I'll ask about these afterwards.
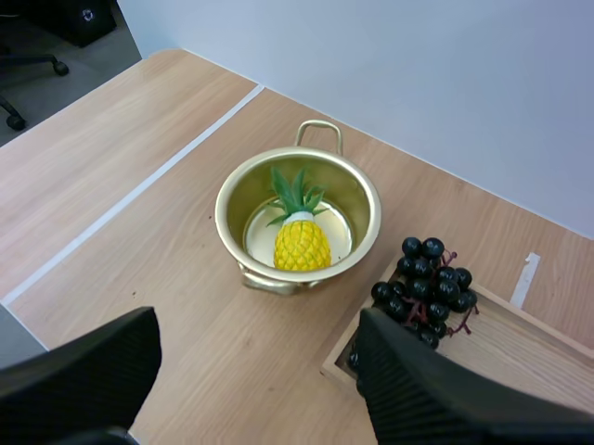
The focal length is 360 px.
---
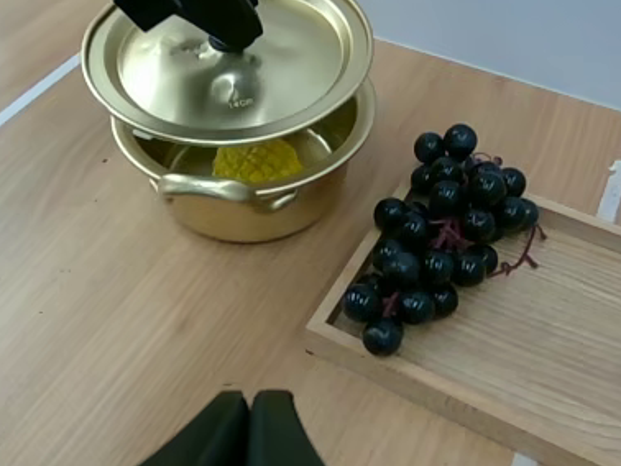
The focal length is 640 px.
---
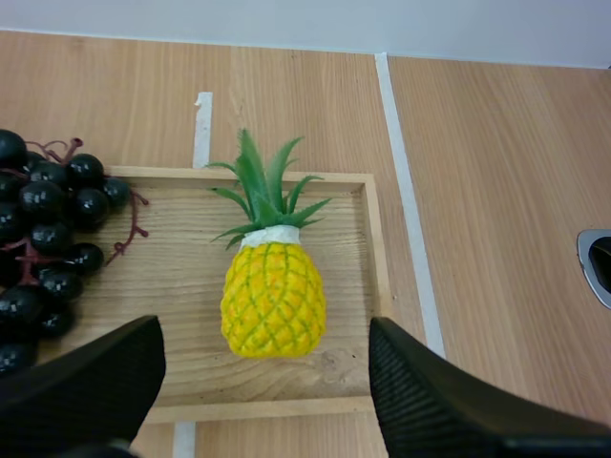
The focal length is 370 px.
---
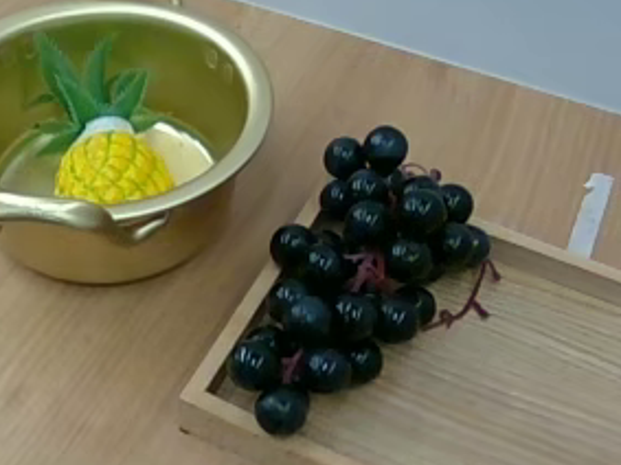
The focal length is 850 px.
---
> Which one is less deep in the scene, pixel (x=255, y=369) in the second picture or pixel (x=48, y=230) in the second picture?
pixel (x=255, y=369) in the second picture
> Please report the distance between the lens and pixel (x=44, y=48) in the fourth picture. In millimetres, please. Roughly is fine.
438 millimetres
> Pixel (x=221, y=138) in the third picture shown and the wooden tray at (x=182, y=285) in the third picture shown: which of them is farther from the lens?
pixel (x=221, y=138) in the third picture shown
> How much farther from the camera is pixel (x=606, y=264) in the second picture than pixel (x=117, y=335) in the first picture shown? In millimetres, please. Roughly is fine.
298 millimetres
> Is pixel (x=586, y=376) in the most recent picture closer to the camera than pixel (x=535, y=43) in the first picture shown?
no
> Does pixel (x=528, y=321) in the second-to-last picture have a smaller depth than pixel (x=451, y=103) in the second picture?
yes
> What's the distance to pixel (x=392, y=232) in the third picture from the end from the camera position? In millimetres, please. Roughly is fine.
379 millimetres
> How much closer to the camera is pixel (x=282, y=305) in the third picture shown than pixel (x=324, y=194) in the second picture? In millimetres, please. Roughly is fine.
218 millimetres
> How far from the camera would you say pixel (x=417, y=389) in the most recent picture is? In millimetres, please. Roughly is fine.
376 millimetres
